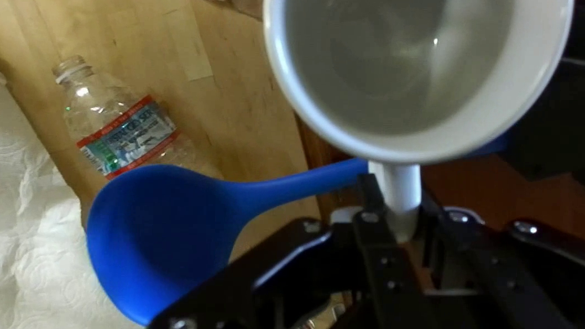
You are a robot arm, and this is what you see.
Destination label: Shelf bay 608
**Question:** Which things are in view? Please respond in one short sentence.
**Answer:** In view are a white mug, a blue ladle, a clear plastic bottle, white paper towel, a wooden surface and a black gripper.

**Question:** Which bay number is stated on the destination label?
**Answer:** Bay 608

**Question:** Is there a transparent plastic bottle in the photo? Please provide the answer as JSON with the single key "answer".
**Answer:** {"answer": "yes"}

**Question:** Tell me the distance from the viewpoint to the spot at pixel (x=120, y=90). Give it in m. Round it. Leave out the unit.
**Answer:** 0.33

**Question:** Is the spot at pixel (x=327, y=179) in excess of 0.41 metres from the lens?
**Answer:** no

**Question:** depth of the spot at pixel (x=126, y=322) relative to the spot at pixel (x=272, y=243), how much more
Give it in m. Round it. Leave out the unit.
**Answer:** 0.31

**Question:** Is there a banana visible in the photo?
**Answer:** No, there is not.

**Question:** What's the z-distance of the mug at (x=401, y=58) from the camera? Give it in m. Round it. Leave out the unit.
**Answer:** 0.18

